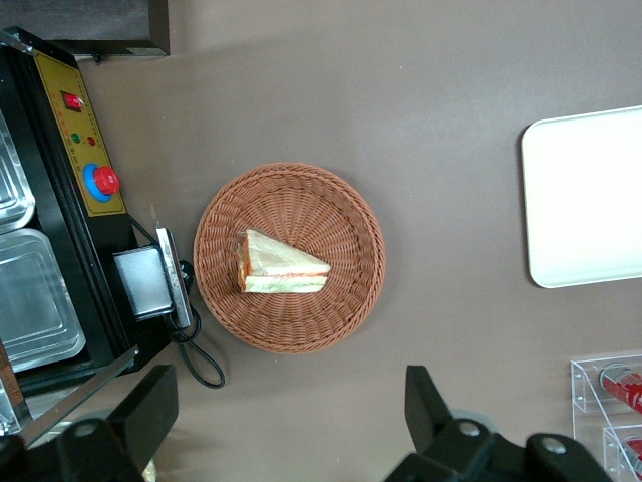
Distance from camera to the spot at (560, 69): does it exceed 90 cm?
No.
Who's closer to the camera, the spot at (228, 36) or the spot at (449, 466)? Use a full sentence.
Weighing the spot at (228, 36) against the spot at (449, 466) for camera distance, the nearer is the spot at (449, 466).
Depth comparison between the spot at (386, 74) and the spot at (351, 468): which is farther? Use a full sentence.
Given the spot at (386, 74) and the spot at (351, 468), the farther one from the lens is the spot at (351, 468).
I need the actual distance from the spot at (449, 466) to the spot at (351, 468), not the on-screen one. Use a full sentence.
The distance separating the spot at (449, 466) and the spot at (351, 468) is roughly 70.2 cm.
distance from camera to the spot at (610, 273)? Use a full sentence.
The spot at (610, 273) lies at roughly 62.2 cm from the camera.
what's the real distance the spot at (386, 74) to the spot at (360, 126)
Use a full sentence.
The spot at (360, 126) lies at a distance from the spot at (386, 74) of about 8.6 cm.
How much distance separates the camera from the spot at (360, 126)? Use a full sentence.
Along the camera's viewing axis, the spot at (360, 126) is 60.8 cm out.
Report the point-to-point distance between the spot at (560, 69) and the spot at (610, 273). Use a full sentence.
The spot at (610, 273) lies at a distance from the spot at (560, 69) of about 32.9 cm.
